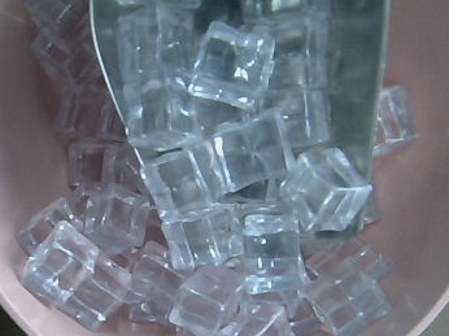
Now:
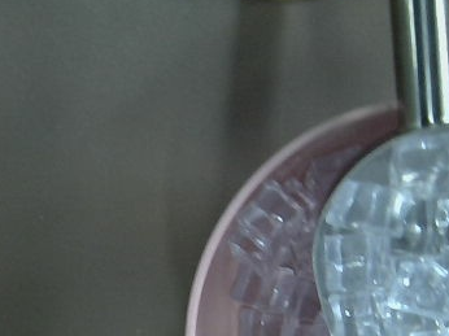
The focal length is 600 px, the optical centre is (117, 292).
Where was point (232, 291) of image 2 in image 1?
[54, 121]
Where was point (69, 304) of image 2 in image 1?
out of view
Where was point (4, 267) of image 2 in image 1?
out of view
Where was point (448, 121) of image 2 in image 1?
out of view
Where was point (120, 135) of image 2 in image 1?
out of view
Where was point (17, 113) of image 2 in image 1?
out of view
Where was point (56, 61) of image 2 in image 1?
out of view
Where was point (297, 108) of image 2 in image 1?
out of view
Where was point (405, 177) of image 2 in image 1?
out of view
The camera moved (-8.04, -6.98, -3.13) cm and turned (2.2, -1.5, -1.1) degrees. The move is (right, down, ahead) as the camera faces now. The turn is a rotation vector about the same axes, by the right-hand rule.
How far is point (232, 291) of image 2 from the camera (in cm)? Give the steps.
Same point in image 1: (54, 121)
Lens distortion: small
Without the rotation = (54, 121) rotated by (-2.2, 1.5, 1.1) degrees = (73, 145)
Disparity in x = 73 − 232 = -159 px
Pixels from centre = 73 − 117 = -44 px
Depth = (focal length × move right − pixels from centre × move ahead) / disparity = (600 × (-8.04) − (-44) × (-3.13)) / (-159) = (-4824 − 137.72) / (-159) = -4961.72 / (-159) = 31.2 cm
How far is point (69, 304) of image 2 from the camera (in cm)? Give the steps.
Same point in image 1: out of view, so can't triangulate
Depth ≈ 33.8 cm
